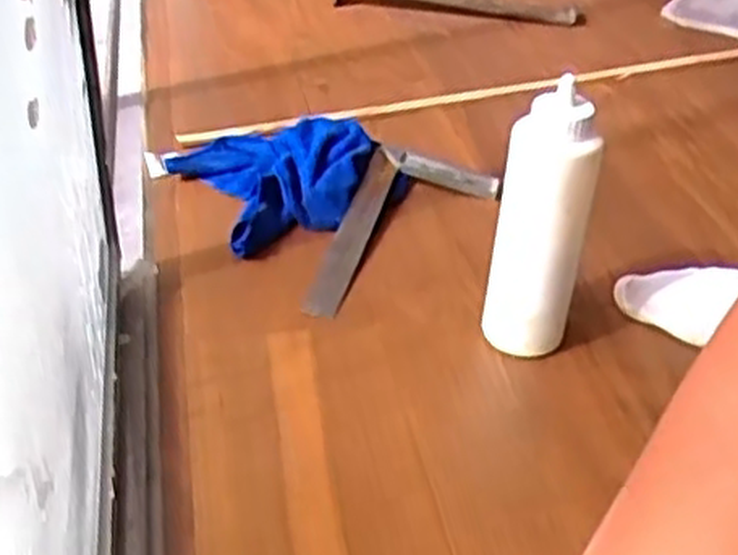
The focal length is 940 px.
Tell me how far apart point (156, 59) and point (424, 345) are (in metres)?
0.561

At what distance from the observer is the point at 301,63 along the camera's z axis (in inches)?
42.11

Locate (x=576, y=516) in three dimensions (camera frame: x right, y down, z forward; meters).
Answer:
(0.125, 0.144, 0.567)

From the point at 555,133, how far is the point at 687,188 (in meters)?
0.347

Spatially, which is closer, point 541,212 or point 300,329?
point 541,212

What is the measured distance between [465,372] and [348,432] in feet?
0.350

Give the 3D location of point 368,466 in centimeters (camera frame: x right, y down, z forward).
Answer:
(-0.1, 12.3, 61.0)

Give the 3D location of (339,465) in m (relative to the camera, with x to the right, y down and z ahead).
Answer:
(-0.020, 0.122, 0.610)

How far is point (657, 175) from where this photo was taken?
36.37 inches

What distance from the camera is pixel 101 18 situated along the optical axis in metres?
1.219

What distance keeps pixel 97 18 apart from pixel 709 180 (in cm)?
77.3

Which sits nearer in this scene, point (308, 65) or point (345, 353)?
point (345, 353)

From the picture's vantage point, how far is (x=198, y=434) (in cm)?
61.8

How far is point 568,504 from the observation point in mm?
578

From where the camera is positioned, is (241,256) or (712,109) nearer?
(241,256)

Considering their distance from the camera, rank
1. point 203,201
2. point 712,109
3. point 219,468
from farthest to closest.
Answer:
point 712,109 → point 203,201 → point 219,468

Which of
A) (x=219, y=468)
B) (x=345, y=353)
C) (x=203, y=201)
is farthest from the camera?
(x=203, y=201)

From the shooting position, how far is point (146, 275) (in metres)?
0.739

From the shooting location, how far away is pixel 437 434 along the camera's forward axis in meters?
0.636

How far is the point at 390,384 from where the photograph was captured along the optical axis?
672 mm

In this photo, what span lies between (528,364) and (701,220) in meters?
0.282

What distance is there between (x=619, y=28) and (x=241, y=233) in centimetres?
68.6

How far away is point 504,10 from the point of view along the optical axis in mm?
1200
